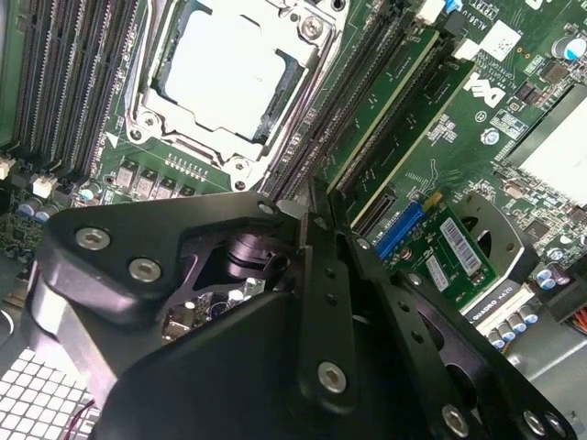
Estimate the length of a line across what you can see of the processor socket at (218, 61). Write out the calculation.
True size ≈ 7.0 cm
Opposite edges: (158, 32), (309, 105)
Size in the image = √((309 − 158)² + (105 − 32)²) = 168 px
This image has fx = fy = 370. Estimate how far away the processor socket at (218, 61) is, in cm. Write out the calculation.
Distance from the camera = focal length × true size / size in the image = 370 × 7.0 / 168 = 15.4 cm
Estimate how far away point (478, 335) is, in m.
0.11
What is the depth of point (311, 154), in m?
0.18
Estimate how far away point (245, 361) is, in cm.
6.8
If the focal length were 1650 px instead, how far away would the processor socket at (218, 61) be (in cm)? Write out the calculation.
Distance from the camera = focal length × true size / size in the image = 1650 × 7.0 / 168 = 68.8 cm
